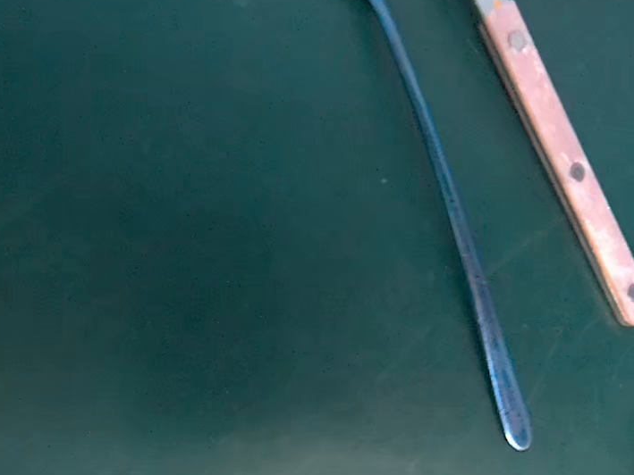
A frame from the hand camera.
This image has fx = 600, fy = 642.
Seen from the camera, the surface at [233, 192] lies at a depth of 20.5 centimeters.
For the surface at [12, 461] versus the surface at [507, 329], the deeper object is the surface at [507, 329].
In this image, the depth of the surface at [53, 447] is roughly 18.3 centimeters.
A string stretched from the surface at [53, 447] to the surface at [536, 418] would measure 16.3 centimeters.
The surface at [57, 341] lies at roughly 18.8 centimeters from the camera.
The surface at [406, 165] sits 21.6 centimeters from the camera.
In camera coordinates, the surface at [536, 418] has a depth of 20.8 centimeters.
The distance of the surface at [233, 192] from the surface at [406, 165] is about 6.0 centimeters.
